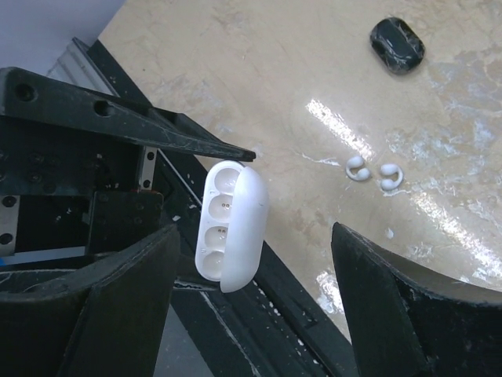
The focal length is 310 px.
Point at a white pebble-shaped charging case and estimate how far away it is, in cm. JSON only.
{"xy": [234, 212], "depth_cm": 15.5}
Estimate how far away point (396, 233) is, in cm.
31.5
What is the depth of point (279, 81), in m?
0.397
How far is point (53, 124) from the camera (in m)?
0.146
